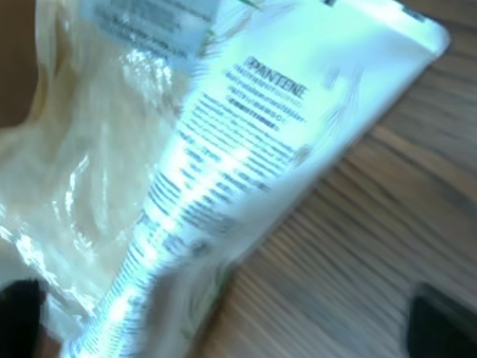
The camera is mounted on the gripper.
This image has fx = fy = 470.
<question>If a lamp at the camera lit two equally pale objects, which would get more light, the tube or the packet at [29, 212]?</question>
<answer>the tube</answer>
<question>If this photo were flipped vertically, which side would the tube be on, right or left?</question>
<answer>right</answer>
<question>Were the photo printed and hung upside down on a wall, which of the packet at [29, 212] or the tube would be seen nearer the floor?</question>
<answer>the tube</answer>
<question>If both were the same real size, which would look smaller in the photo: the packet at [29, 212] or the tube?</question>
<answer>the packet</answer>
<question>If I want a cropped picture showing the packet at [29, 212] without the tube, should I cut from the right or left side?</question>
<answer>right</answer>
